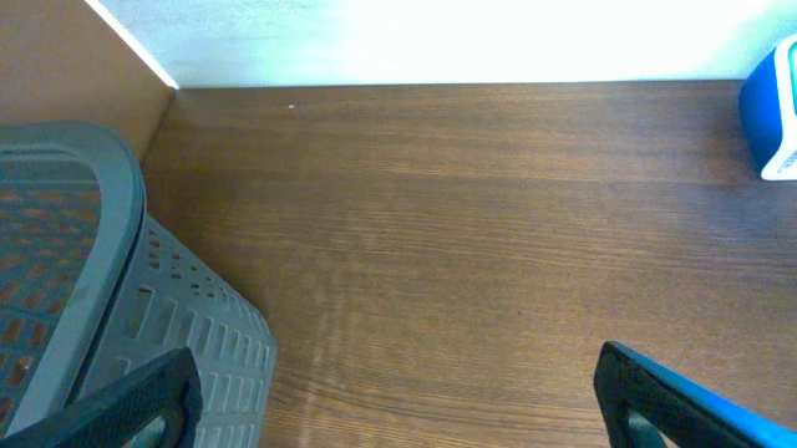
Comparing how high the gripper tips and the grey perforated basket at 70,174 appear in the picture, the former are lower.
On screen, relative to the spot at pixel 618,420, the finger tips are higher.
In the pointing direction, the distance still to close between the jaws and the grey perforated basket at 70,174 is 16.6 cm.
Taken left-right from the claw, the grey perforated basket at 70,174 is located 20.5 cm to the left.
